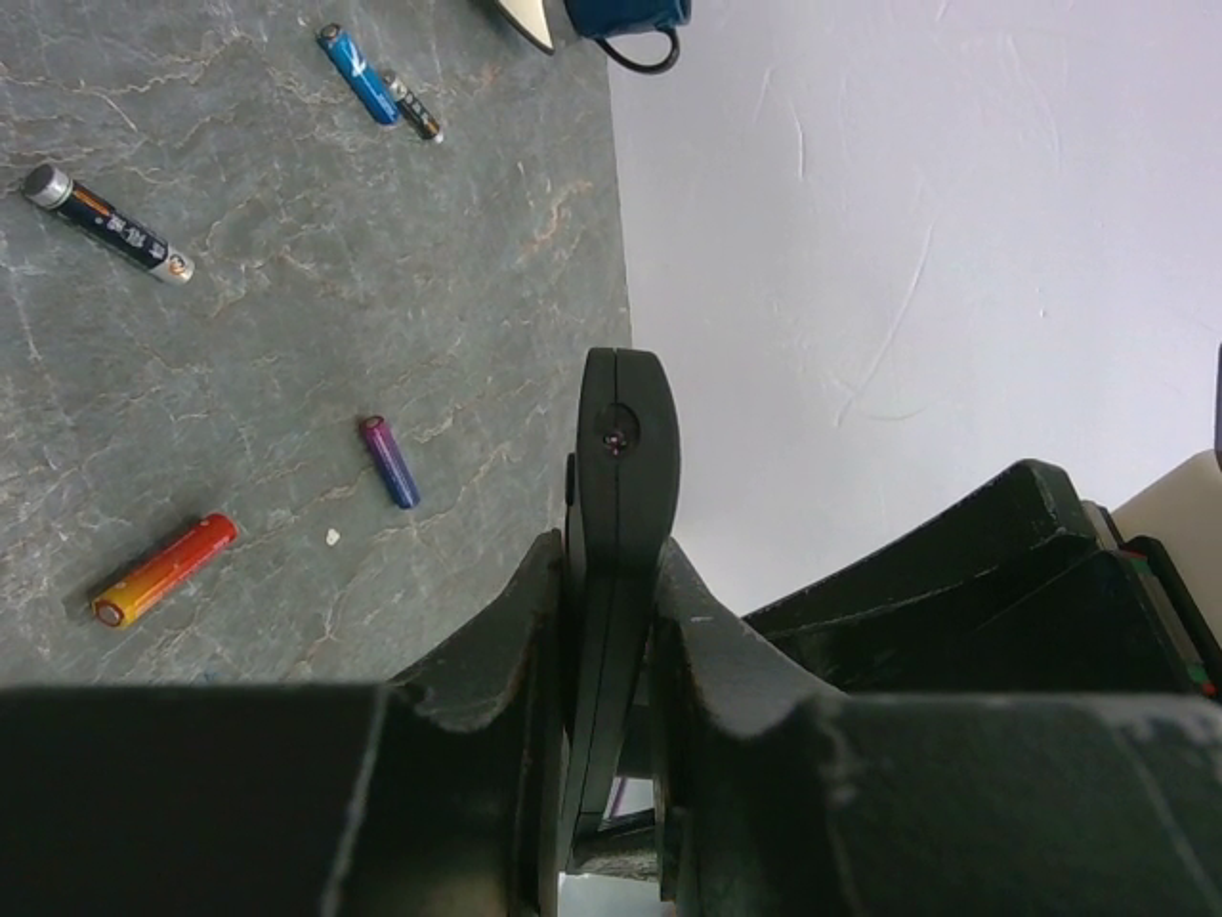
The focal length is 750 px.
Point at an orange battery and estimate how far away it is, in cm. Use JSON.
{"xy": [172, 568], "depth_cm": 20.5}
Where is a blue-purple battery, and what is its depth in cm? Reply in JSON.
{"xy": [375, 430], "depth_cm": 30.0}
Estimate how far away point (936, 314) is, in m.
0.677
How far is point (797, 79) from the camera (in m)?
0.663
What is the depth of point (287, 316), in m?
0.264
